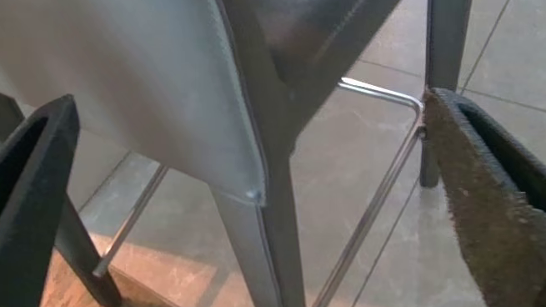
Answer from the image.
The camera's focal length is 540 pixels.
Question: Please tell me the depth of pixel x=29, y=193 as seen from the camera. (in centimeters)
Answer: 8.5 centimeters.

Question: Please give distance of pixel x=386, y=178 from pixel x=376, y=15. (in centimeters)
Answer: 58.8 centimeters.

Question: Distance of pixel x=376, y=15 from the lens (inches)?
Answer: 14.8 inches.

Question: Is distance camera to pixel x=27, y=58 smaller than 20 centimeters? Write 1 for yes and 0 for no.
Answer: 0

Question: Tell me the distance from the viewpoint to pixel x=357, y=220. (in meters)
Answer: 0.897 meters.

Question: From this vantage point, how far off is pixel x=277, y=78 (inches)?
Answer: 11.3 inches.

